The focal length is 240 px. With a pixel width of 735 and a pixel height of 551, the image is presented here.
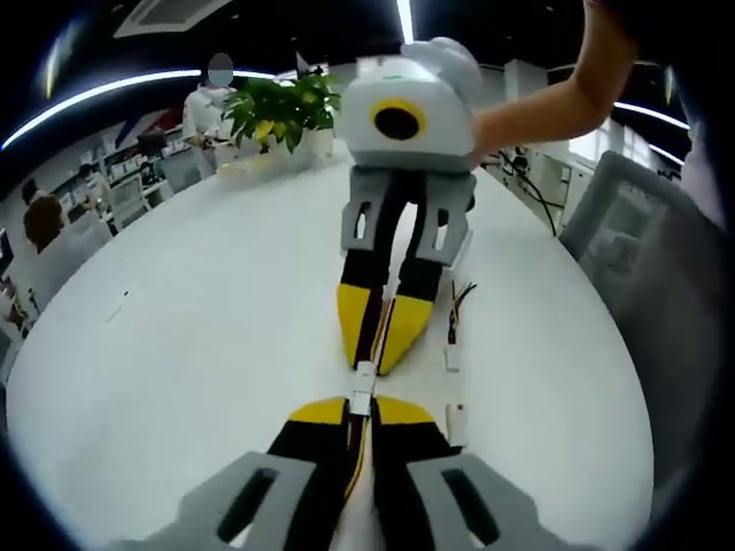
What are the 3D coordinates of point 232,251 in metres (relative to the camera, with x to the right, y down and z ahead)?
(-0.167, -0.039, 0.274)

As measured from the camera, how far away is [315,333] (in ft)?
0.550

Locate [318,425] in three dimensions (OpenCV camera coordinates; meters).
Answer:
(-0.017, 0.055, 0.080)

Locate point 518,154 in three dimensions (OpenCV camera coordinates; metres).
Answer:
(2.527, -2.084, 2.909)

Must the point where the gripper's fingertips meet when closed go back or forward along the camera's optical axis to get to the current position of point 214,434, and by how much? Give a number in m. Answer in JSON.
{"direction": "back", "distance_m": 0.022}

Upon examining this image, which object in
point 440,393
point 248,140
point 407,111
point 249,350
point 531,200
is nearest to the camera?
point 407,111

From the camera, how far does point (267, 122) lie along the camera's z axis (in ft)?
1.555

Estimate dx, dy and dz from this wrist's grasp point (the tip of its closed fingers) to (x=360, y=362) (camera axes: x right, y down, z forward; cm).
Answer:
(0.0, -0.3, 1.3)

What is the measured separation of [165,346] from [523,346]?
29.2cm

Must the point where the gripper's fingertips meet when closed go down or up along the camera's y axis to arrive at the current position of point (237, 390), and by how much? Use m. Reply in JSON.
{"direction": "down", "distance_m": 0.020}

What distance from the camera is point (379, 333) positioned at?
15.8 cm

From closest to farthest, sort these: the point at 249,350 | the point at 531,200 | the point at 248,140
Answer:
the point at 249,350, the point at 248,140, the point at 531,200

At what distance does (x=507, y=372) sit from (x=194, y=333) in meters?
0.243

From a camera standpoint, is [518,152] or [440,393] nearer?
[440,393]

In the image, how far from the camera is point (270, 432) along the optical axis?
0.358 feet

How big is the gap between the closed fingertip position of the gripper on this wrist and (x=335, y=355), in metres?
0.032

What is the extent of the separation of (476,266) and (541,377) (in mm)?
128

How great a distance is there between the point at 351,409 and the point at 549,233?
1.183 feet

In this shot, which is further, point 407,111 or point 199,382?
point 199,382

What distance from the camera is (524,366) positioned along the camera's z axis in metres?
0.130

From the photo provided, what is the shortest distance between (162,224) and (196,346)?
0.506 metres

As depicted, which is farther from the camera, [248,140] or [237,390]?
[248,140]

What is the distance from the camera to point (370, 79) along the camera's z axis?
9.1cm

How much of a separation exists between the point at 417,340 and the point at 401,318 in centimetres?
3.7

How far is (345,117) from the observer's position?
0.361ft

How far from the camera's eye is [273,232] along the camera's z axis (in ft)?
0.998

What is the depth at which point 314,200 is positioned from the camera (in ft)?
1.298
